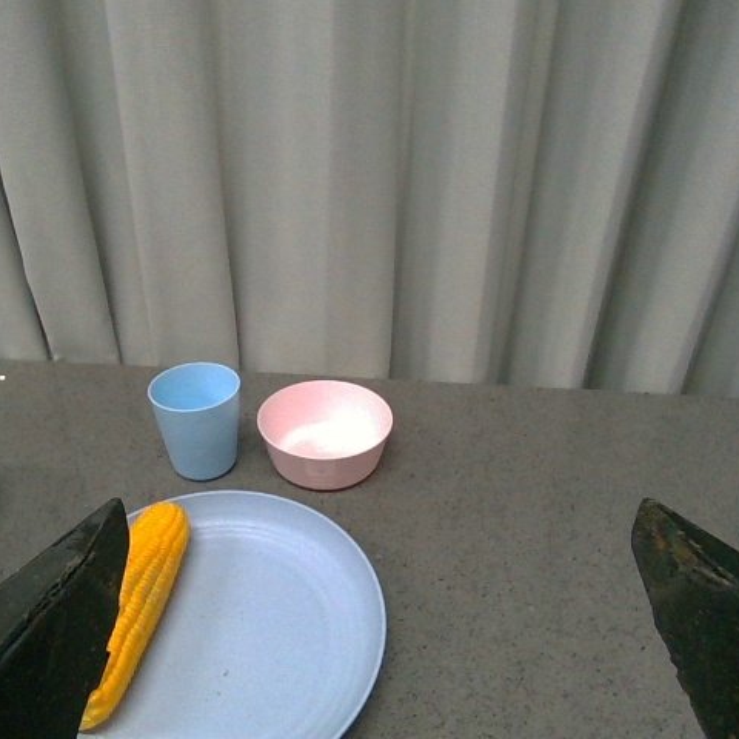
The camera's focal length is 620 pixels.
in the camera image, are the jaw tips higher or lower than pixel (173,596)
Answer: Higher
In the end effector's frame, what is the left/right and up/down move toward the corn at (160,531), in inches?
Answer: Left 4.7 in / down 9.4 in
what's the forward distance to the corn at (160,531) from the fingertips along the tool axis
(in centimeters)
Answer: 24.0 cm
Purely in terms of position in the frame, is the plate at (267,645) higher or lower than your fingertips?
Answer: Lower
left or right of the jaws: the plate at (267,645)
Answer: Left
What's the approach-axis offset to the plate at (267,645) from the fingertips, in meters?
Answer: 0.177 m
